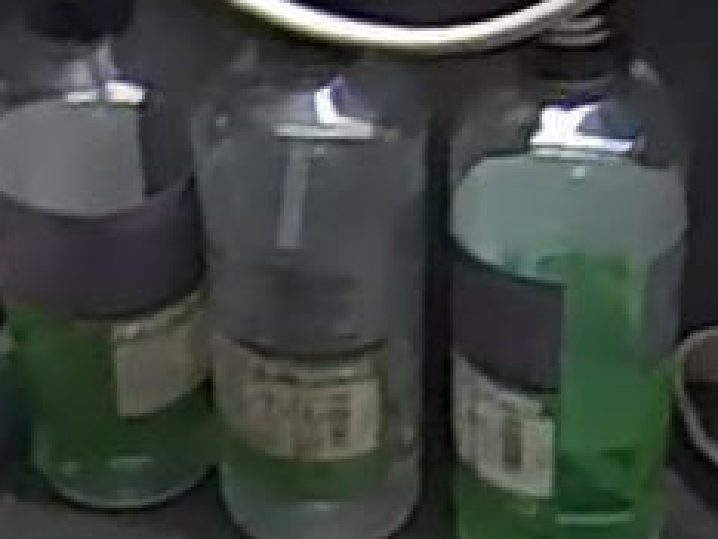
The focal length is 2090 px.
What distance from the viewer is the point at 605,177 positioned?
1.965 ft

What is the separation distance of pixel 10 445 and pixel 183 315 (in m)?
0.097

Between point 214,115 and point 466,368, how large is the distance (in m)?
0.103

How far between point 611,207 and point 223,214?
0.112 m

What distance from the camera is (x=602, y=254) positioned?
61.8cm

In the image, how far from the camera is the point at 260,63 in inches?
22.21

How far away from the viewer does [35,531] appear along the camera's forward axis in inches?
26.46

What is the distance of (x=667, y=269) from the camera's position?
61.9 centimetres

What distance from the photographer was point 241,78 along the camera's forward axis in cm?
56.9

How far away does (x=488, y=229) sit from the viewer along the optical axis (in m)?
0.614

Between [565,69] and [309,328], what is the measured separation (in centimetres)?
10.6

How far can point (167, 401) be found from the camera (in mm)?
649

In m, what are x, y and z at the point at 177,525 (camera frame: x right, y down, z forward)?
(-0.059, 0.083, 0.674)

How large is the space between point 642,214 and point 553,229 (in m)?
0.026

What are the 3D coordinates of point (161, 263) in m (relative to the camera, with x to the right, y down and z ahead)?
(-0.058, -0.002, 0.612)

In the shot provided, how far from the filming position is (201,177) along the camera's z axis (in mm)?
610

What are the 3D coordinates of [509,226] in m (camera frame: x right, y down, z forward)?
(0.044, -0.012, 0.613)
